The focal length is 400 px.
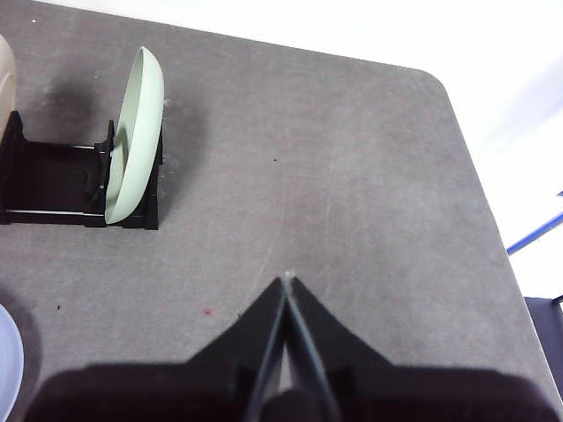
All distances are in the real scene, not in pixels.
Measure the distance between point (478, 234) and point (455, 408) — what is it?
0.68 meters

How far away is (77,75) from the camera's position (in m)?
0.62

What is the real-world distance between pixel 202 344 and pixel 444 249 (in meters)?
0.39

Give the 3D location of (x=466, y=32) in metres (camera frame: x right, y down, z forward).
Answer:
(0.352, -0.340, 0.760)

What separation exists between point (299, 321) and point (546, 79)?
96.1 cm

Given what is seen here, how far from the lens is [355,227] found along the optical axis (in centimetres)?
60.1

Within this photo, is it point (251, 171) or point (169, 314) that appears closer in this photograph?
point (169, 314)

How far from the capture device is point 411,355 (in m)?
0.52

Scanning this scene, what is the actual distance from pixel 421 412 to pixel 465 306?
0.59 m

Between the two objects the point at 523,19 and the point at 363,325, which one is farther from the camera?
the point at 523,19

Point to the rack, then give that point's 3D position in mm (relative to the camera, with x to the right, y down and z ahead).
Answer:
[50,180], at (-292, -38, 513)

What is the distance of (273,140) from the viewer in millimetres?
654

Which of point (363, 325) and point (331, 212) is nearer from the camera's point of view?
point (363, 325)

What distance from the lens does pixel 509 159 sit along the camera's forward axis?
103.1 cm

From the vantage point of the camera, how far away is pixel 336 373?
6.7cm

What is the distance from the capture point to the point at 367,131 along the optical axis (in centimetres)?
72.1

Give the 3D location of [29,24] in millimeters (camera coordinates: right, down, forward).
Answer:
(-405, -300, 648)

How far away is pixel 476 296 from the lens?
591 millimetres
